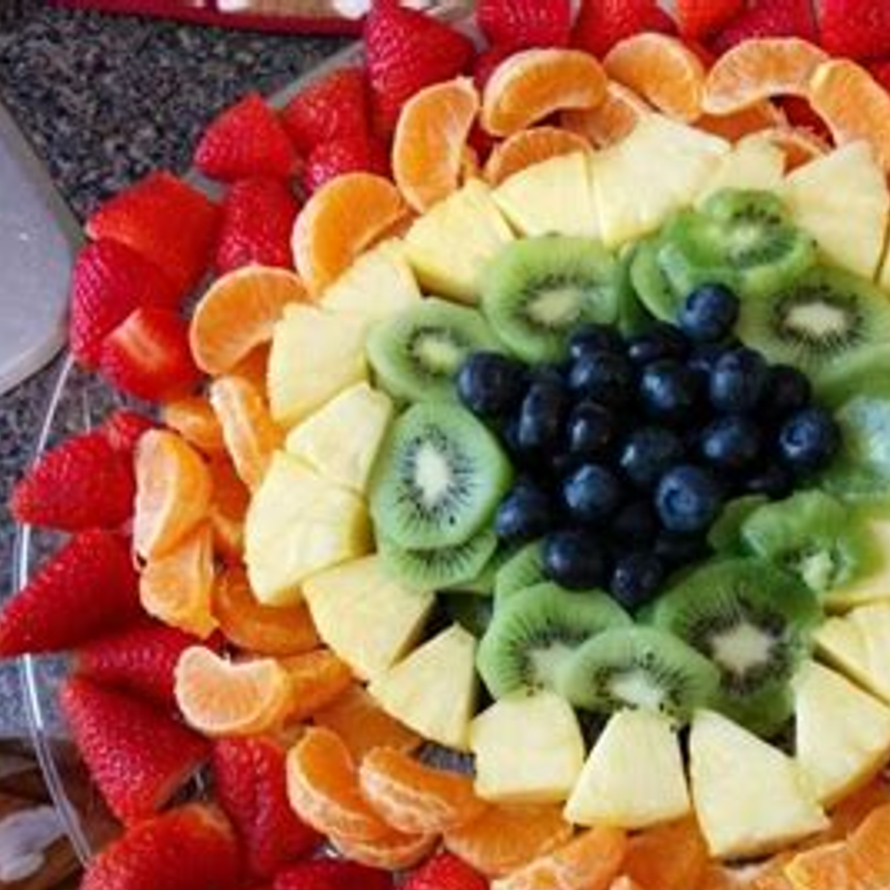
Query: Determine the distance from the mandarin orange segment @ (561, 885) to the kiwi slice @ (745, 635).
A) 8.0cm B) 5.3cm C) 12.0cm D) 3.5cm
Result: A
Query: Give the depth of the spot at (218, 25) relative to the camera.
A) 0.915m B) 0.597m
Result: A
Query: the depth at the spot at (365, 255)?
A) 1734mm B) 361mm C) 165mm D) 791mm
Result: D
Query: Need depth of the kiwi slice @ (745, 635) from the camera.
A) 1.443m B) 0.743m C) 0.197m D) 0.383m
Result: B
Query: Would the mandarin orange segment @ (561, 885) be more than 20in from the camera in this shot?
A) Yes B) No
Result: A
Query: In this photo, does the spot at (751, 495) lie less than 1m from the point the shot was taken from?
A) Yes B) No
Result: A
